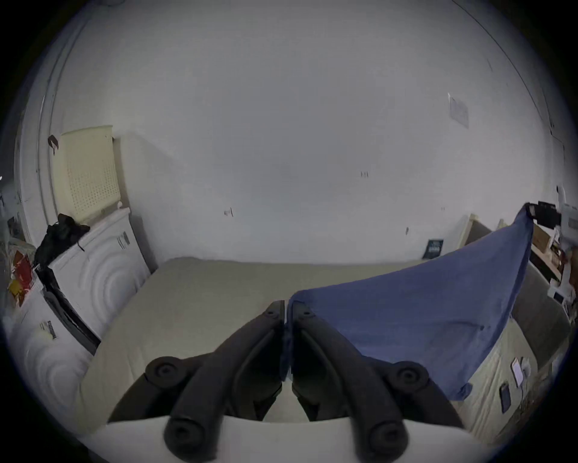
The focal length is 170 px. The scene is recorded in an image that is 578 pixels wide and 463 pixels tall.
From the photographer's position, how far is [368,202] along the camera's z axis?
0.77m

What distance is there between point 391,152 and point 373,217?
33.6 cm

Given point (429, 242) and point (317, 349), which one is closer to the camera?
point (317, 349)

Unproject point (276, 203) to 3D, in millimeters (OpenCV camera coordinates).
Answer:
(-59, -130, 777)

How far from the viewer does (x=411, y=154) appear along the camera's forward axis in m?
0.65

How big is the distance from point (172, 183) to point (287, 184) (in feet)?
1.97

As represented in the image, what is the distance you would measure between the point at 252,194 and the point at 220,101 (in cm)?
46.2

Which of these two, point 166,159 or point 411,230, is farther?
point 411,230

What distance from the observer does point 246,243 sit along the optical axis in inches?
34.17

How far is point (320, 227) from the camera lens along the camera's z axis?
0.83 meters

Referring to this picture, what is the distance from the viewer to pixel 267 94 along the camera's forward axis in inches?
22.03

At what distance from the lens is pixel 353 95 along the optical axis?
0.55 meters

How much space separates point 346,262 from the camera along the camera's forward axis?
91.5cm

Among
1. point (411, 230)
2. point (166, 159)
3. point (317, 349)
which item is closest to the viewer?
point (317, 349)

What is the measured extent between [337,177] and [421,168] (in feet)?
1.61

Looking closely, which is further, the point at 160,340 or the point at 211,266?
the point at 211,266

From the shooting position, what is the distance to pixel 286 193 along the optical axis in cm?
75.5

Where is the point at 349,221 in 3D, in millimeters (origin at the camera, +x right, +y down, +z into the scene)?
(298, -52, 812)

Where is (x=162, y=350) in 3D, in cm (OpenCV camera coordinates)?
(-43.5, 40.3, 38.2)

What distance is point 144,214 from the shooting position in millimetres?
796

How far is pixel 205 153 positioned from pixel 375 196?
0.83 meters

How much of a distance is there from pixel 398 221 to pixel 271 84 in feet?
3.00

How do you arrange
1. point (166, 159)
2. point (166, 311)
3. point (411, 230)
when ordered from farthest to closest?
point (411, 230) > point (166, 159) > point (166, 311)
